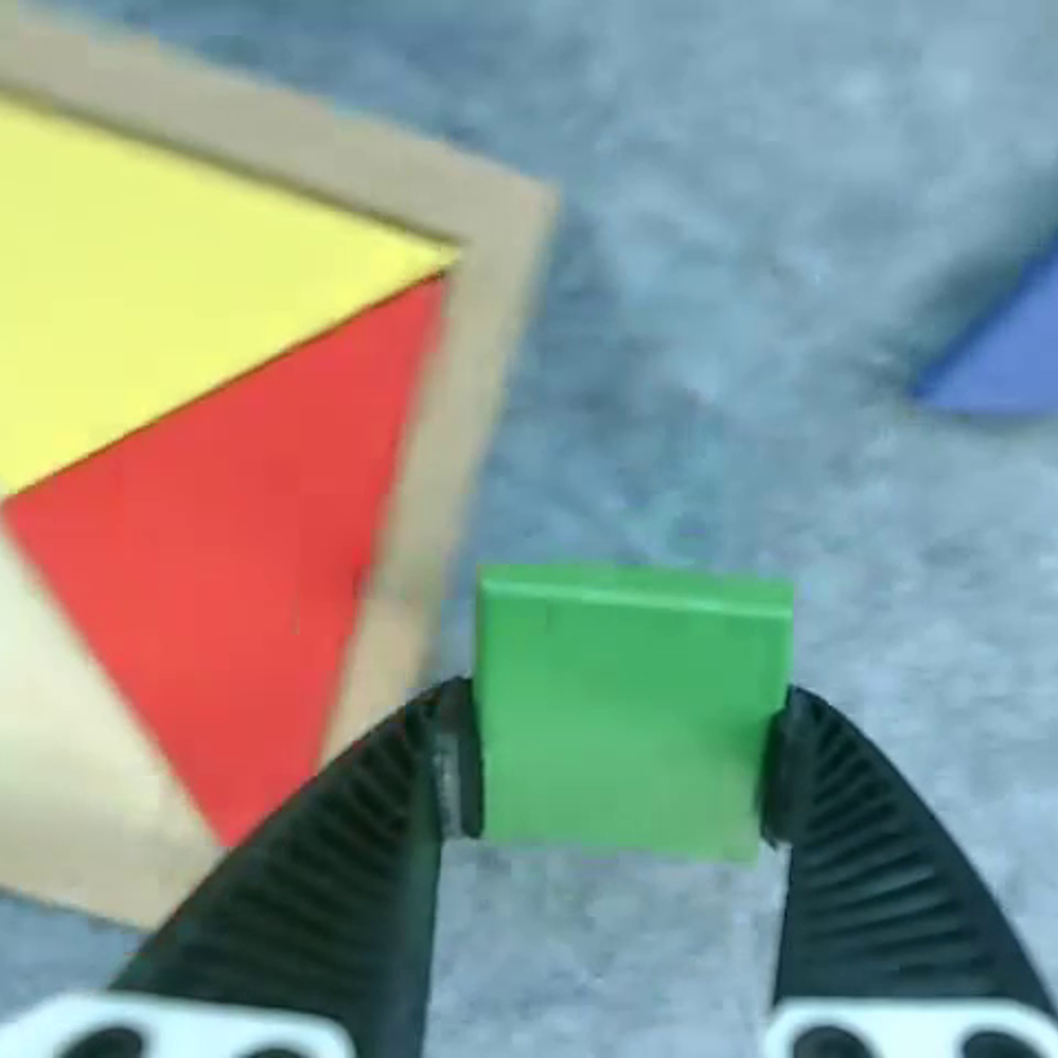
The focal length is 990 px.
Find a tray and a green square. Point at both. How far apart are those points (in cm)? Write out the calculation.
Tray: at (499, 241), depth ~ 12.3 cm
Green square: at (631, 686), depth ~ 11.1 cm
Difference across the image ~ 5.6 cm
Depth difference = 12.3 - 11.1 = 1.2 cm
Straight-line distance = sqrt(difference across the image**2 + depth difference**2) = sqrt(5.6**2 + 1.2**2) = 5.7 cm
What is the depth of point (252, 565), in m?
0.132
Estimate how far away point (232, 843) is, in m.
0.142
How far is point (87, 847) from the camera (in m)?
0.146
